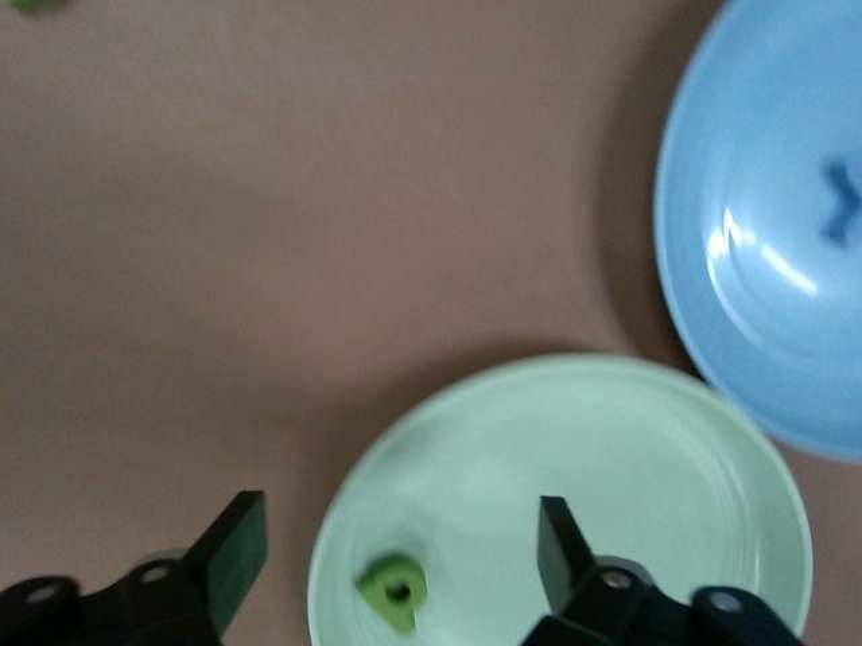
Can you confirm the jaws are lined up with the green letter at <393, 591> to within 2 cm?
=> no
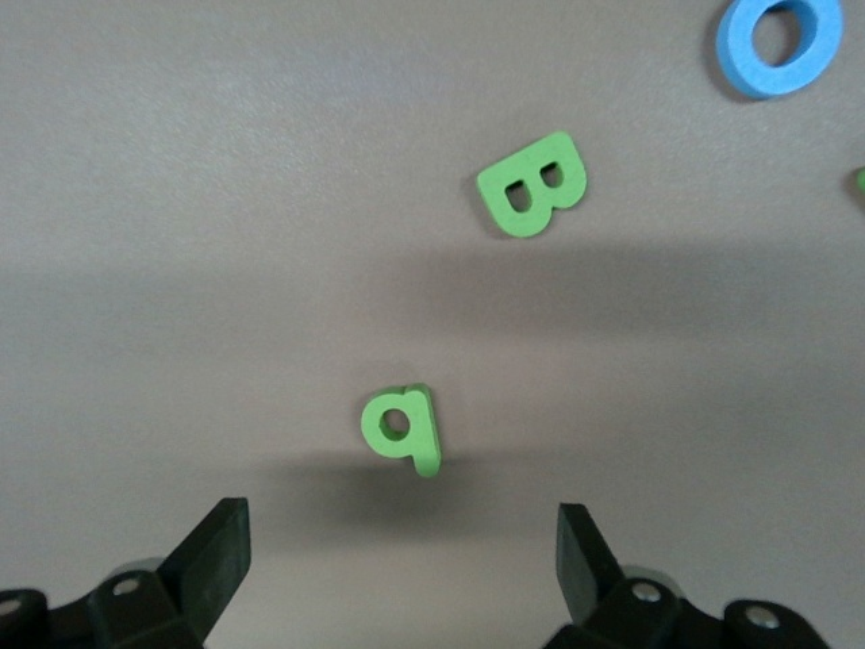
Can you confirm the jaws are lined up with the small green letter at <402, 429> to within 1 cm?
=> no
